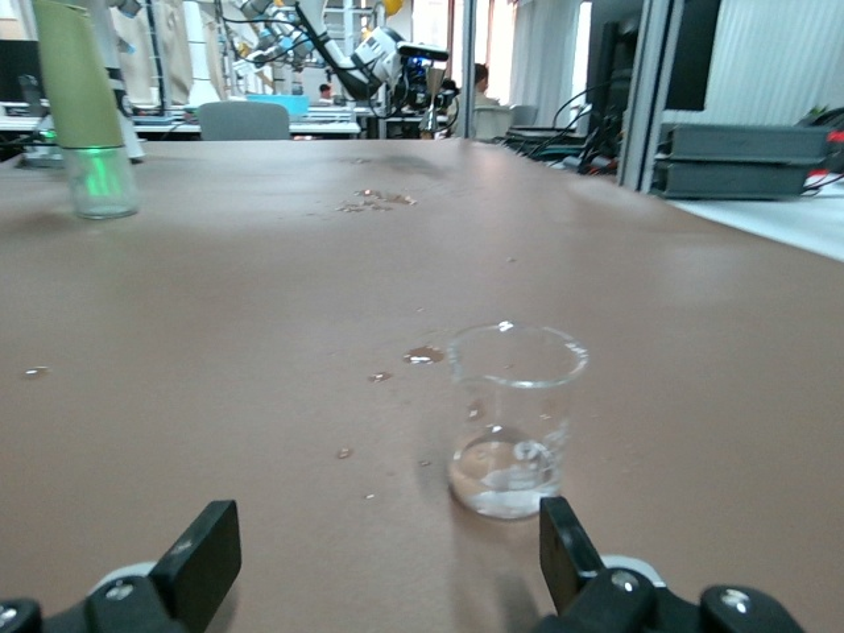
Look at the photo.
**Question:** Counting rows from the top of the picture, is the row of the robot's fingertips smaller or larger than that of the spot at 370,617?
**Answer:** smaller

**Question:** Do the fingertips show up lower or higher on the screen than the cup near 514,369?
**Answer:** lower

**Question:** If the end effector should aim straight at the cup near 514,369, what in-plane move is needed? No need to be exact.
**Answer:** right 47 millimeters; up 34 millimeters

